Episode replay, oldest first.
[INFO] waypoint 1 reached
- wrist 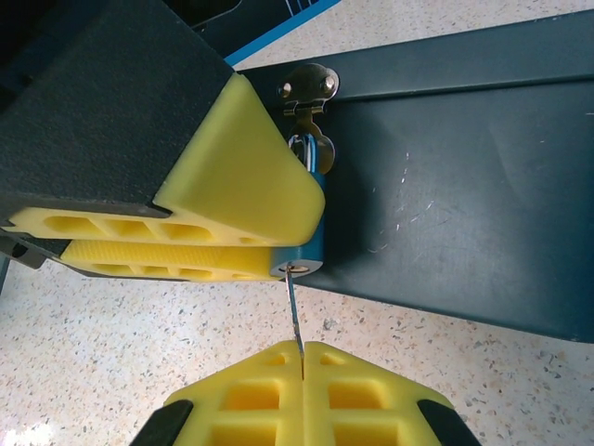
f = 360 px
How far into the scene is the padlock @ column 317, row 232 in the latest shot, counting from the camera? 0.096 m.
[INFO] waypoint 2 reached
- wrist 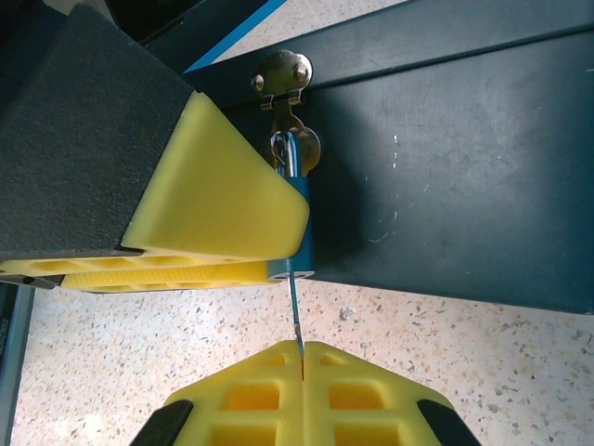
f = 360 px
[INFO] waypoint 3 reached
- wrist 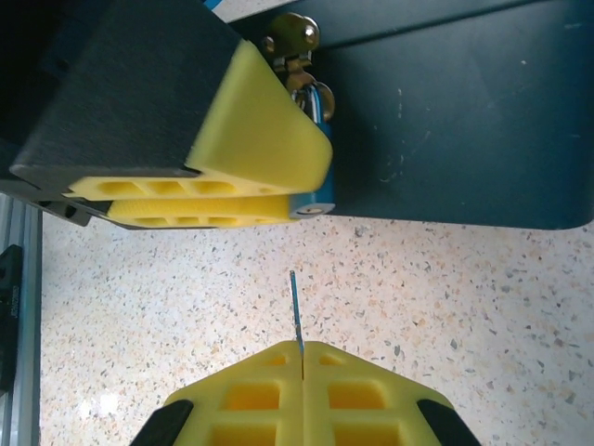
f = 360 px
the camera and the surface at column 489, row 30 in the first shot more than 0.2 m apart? Nope.
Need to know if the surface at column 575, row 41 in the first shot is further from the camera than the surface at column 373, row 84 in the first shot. Nope.
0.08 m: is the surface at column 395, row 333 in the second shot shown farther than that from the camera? Yep.
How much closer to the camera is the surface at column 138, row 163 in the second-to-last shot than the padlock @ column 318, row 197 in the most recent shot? 0.036 m.
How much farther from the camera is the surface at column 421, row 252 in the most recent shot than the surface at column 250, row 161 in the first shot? 0.114 m.
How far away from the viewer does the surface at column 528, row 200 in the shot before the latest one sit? 0.080 m.
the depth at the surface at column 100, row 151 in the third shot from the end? 0.069 m.
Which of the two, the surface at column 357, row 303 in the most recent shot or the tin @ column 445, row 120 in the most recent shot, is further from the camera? The surface at column 357, row 303 in the most recent shot.
